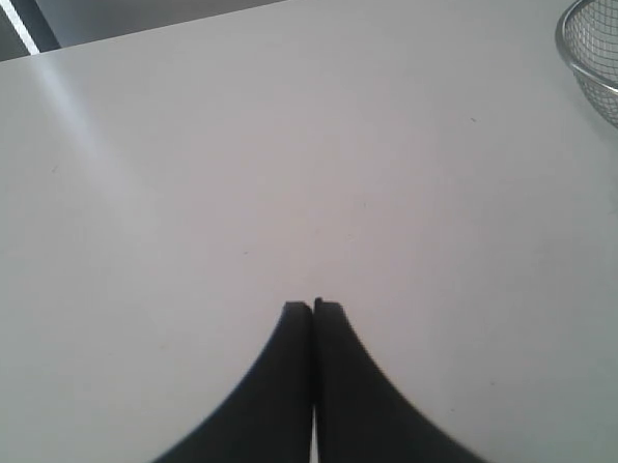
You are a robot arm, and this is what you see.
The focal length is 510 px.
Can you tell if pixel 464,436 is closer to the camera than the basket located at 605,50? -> yes
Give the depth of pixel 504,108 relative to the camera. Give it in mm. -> It's about 408 mm away.
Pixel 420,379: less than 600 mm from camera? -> yes
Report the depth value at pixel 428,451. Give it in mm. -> Depth: 65 mm.
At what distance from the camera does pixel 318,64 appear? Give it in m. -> Looks like 0.531 m.
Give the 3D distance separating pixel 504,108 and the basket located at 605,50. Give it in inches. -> Close to 3.5 in.
